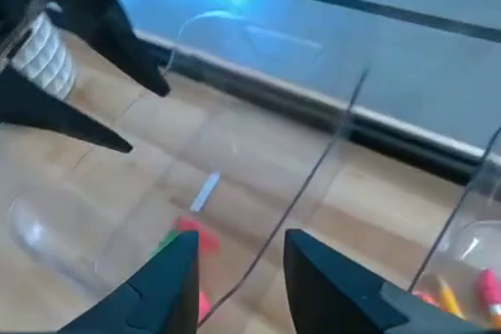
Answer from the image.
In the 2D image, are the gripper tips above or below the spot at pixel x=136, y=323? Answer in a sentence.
In the 2D image, the gripper tips are above the spot at pixel x=136, y=323.
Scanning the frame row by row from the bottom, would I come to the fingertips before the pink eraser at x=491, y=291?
No.
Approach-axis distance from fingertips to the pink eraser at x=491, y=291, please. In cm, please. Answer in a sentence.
The approach-axis offset between the TCP and the pink eraser at x=491, y=291 is 14.4 centimeters.
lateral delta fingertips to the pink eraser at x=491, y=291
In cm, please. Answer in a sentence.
Laterally, the pink eraser at x=491, y=291 lies away from the gripper tips by 18.8 centimeters right.
